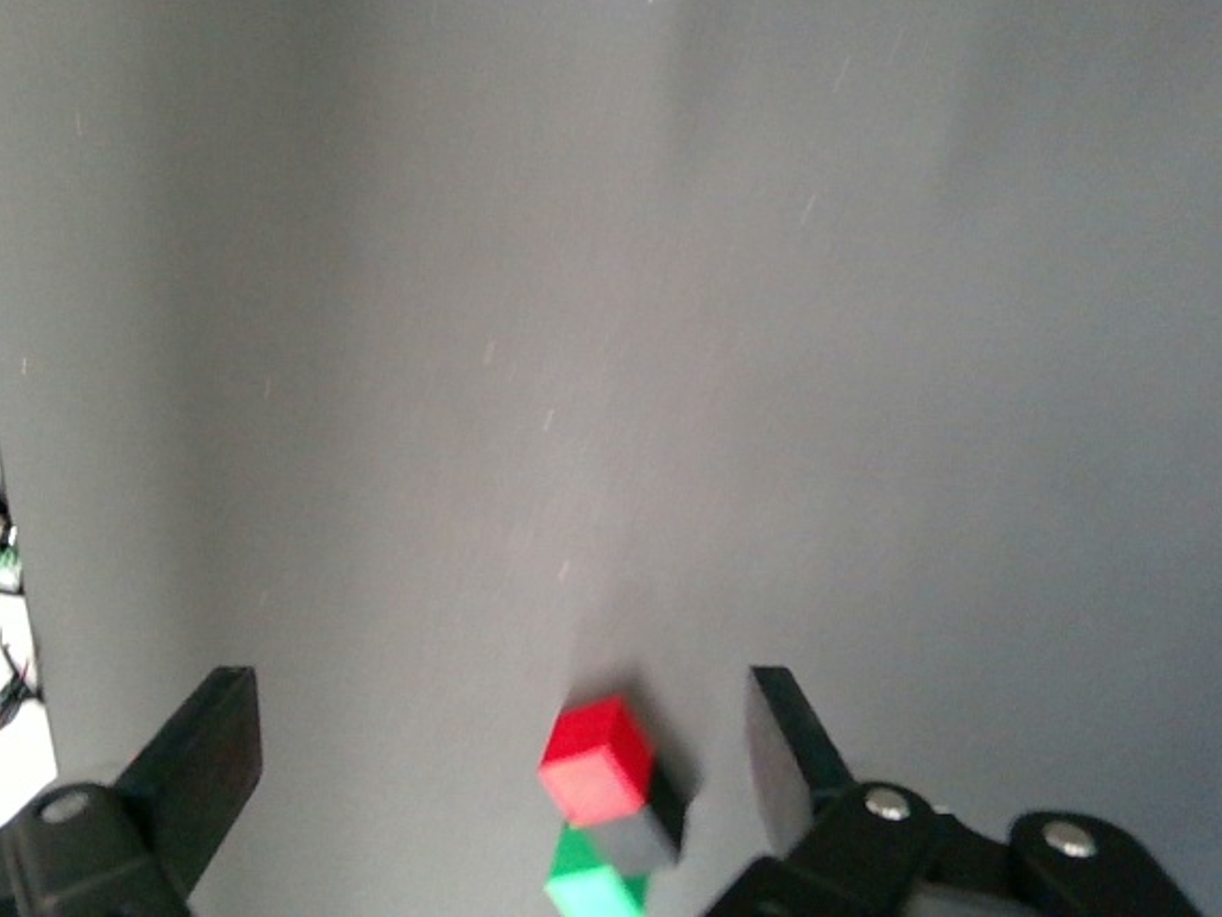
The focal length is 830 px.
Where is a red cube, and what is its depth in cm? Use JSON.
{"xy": [600, 757], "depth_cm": 35.1}
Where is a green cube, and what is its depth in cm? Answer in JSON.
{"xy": [585, 885], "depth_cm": 37.7}
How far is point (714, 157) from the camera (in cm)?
29.2
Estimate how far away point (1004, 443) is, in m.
0.301
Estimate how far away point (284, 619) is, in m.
0.414
